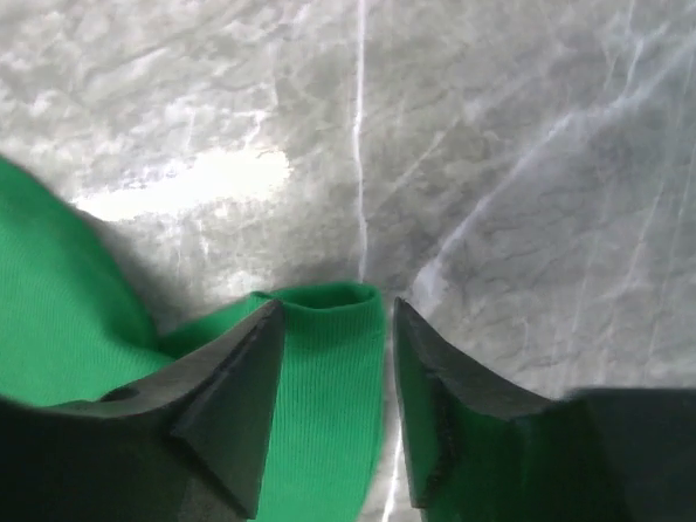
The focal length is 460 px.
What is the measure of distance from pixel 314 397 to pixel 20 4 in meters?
0.182

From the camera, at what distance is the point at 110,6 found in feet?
0.538

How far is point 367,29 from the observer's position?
16.2 centimetres

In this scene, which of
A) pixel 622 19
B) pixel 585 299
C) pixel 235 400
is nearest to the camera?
pixel 235 400

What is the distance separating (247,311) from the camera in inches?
7.23

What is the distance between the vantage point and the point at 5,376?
0.612 ft

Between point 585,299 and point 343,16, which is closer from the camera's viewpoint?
point 343,16

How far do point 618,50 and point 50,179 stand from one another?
0.716 feet

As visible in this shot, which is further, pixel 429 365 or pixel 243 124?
pixel 243 124

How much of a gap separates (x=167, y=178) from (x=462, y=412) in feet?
0.501

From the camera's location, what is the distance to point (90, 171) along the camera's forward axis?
0.179 metres

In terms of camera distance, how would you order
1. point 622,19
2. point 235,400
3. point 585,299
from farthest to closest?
point 585,299 → point 622,19 → point 235,400

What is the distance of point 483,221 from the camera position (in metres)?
0.176

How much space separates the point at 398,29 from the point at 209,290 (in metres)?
0.123

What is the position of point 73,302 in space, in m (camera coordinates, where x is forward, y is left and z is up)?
(0.168, 0.100, -0.015)

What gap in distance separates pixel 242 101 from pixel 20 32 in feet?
0.280

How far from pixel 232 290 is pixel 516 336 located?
0.117 m

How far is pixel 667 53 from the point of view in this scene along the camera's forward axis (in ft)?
0.519

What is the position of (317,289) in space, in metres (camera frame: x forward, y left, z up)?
(0.182, 0.012, -0.011)

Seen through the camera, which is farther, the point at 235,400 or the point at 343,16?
the point at 343,16

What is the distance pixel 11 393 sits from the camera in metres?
0.190

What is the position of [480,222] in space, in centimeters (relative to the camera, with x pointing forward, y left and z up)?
(17.6, -5.1, 1.5)

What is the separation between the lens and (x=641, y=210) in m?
0.172
